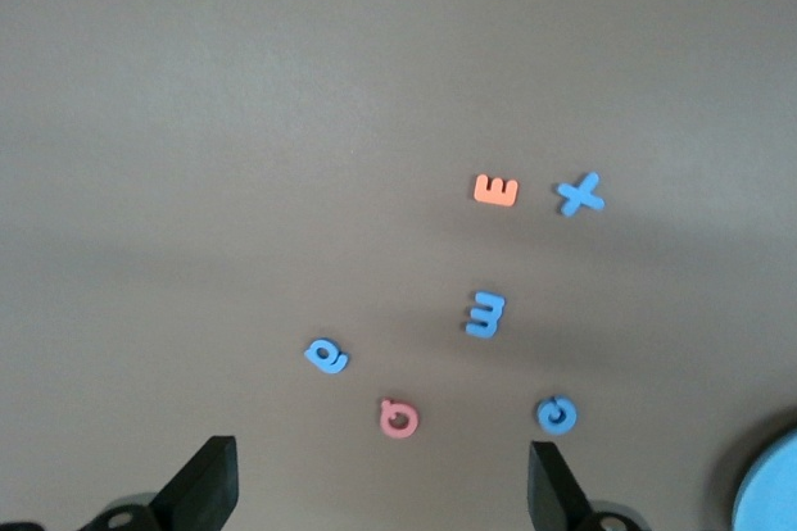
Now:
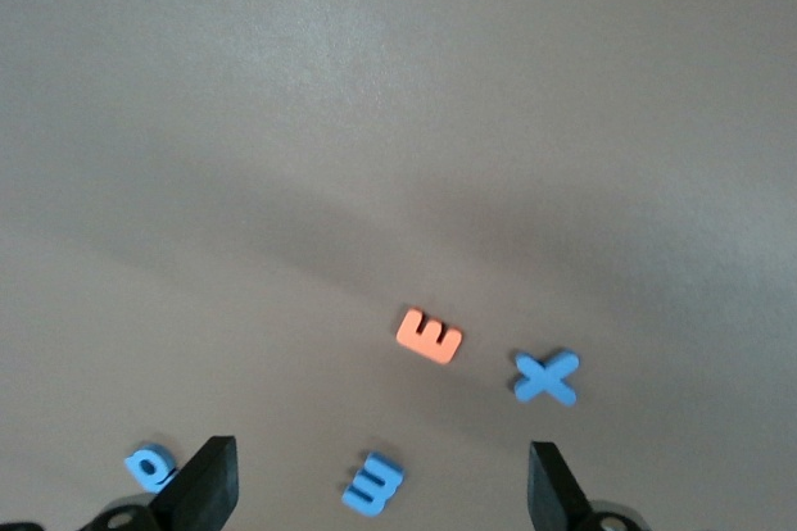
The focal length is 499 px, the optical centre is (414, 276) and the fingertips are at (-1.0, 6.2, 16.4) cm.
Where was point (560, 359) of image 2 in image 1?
[586, 178]
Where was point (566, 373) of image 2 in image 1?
[593, 187]
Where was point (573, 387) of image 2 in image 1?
[600, 196]
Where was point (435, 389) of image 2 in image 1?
[509, 228]
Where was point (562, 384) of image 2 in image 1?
[592, 195]
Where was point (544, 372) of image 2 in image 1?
[578, 190]
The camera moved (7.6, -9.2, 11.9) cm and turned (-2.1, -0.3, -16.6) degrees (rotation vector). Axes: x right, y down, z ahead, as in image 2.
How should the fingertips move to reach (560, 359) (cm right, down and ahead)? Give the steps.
Match in image 1: (586, 178)
Lens distortion: small
Without the rotation = (586, 178) rotated by (2.1, 0.3, 16.6) degrees = (614, 213)
Disparity in y = 213 - 359 = -146 px
Pixels from centre = 213 - 276 = -63 px
Depth = (focal length × move down - pixels from centre × move ahead) / disparity = (499 × (-9.2) - (-63) × 11.9) / (-146) = (-4590.8 - (-749.7)) / (-146) = -3841.1 / (-146) = 26.3 cm
Right of the camera = (x - centre x) × depth / focal length = (560 - 414) × 26.3 / 499 = 7.7 cm
Down from the camera = (y - centre y) × depth / focal length = (359 - 276) × 26.3 / 499 = 4.4 cm
From the fingertips = (right, down, depth) - fingertips = (7.7, 4.4, 26.3) - (-1.0, 6.2, 16.4) = (8.7, -1.8, 9.9) cm
If I closed now, would that point be between the fingertips? no
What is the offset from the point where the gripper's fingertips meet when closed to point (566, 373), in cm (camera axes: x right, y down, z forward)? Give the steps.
Match in image 1: (593, 187)
Lens distortion: small
Without the rotation = (593, 187) rotated by (2.1, 0.3, 16.6) degrees = (618, 224)
Disparity in y = 224 - 373 = -149 px
Pixels from centre = 224 - 276 = -52 px
Depth = (focal length × move down - pixels from centre × move ahead) / disparity = (499 × (-9.2) - (-52) × 11.9) / (-149) = (-4590.8 - (-618.8)) / (-149) = -3972 / (-149) = 26.7 cm
Right of the camera = (x - centre x) × depth / focal length = (566 - 414) × 26.7 / 499 = 8.1 cm
Down from the camera = (y - centre y) × depth / focal length = (373 - 276) × 26.7 / 499 = 5.2 cm
From the fingertips = (right, down, depth) - fingertips = (8.1, 5.2, 26.7) - (-1.0, 6.2, 16.4) = (9.1, -1.0, 10.3) cm
If I closed now, would that point be between the fingertips? no
